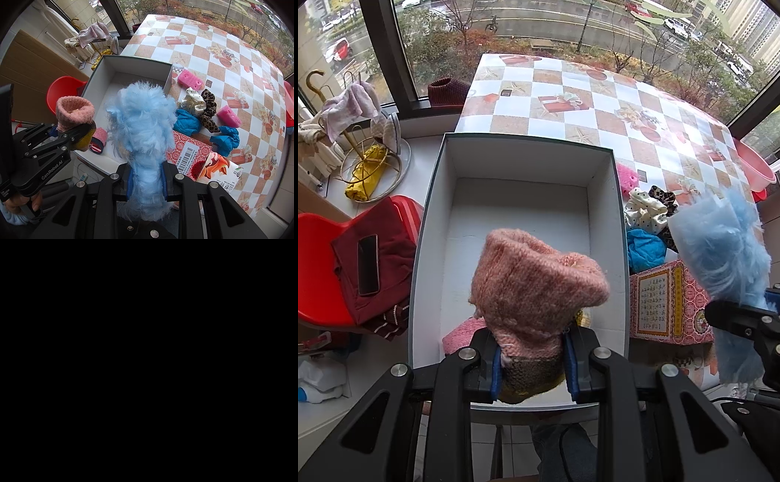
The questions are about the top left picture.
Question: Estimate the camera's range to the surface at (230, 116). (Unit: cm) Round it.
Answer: Around 24 cm.

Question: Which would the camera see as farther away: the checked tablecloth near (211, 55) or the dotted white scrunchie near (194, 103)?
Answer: The checked tablecloth, it's more distant.

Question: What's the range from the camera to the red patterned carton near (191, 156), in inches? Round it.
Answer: About 6 in from the camera.

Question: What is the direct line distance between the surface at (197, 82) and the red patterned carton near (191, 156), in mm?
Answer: 236 mm

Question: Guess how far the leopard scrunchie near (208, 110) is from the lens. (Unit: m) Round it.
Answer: Close to 0.25 m.

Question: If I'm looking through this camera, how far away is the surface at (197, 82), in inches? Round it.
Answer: The camera is 11 in from the surface at (197, 82).

